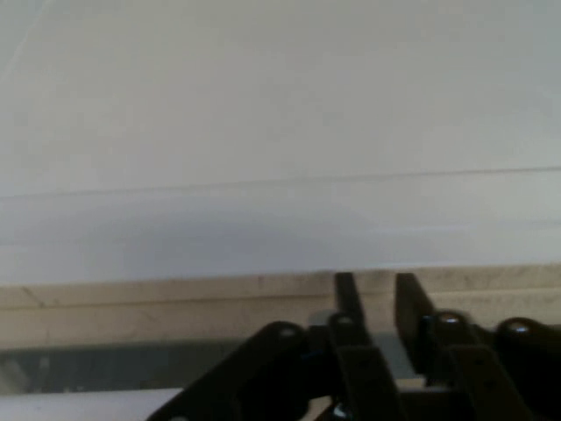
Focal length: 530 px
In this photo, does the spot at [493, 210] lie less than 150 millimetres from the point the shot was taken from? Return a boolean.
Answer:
False
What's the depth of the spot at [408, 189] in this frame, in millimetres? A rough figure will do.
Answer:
258 millimetres
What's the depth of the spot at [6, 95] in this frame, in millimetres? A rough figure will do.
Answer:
316 millimetres
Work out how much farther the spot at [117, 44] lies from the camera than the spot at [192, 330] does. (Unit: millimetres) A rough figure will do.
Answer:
106 millimetres
